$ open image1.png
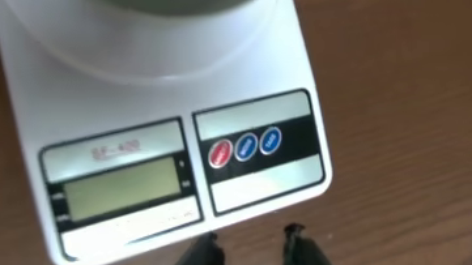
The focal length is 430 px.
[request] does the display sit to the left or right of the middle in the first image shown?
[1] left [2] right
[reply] [1] left
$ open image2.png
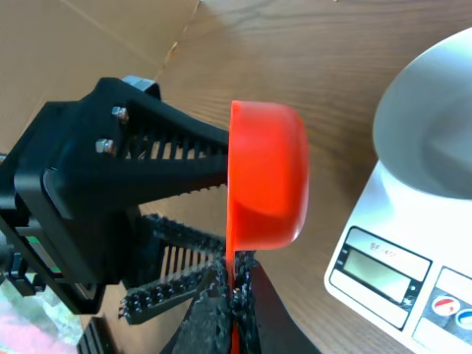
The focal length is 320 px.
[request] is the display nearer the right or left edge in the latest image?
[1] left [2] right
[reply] [2] right
